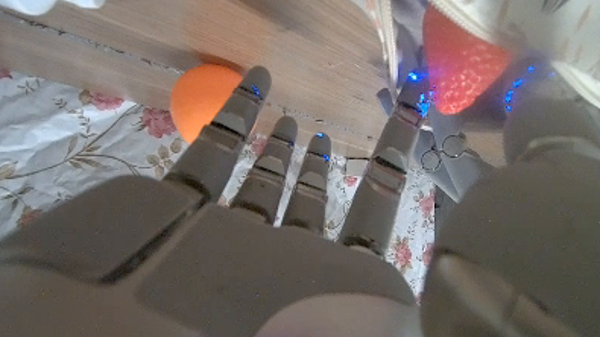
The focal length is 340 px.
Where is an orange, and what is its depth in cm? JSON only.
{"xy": [205, 84], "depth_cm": 27.8}
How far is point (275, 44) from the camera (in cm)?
23.7
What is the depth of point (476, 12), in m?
0.098
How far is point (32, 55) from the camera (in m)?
0.354
